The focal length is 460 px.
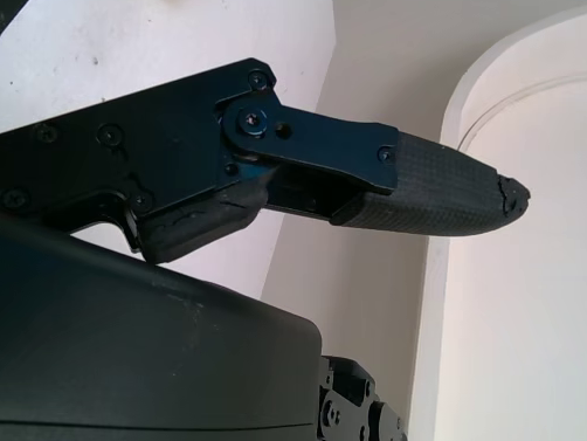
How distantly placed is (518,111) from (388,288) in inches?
14.64

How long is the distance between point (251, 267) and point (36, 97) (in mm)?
406

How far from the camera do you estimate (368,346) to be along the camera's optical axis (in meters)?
0.625

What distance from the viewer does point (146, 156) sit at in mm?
77

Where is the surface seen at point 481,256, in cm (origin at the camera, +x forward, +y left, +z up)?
(64.5, -26.2, -5.0)

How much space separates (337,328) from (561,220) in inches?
13.78

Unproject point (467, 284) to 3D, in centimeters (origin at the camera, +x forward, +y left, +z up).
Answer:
(63.1, -23.6, -8.7)

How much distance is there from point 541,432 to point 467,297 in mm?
173

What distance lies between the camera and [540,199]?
0.669 meters

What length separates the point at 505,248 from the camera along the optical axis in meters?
0.644

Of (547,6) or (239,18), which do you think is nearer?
(239,18)

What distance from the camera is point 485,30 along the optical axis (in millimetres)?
837

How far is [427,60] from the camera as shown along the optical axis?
0.841 m

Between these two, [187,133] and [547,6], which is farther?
[547,6]

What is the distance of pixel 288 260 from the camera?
0.704 meters

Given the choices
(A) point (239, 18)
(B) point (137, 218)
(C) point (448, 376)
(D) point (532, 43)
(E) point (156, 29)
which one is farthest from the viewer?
(D) point (532, 43)

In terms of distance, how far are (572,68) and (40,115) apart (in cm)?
79.8

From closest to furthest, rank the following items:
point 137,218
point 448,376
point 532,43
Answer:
point 137,218 → point 448,376 → point 532,43

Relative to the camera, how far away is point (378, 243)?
2.252 feet

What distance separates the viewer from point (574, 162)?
2.252 feet

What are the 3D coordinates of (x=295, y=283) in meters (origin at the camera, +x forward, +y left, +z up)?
(0.686, -0.002, -0.093)

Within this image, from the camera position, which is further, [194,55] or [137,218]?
[194,55]

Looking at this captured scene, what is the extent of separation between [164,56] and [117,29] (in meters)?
0.060
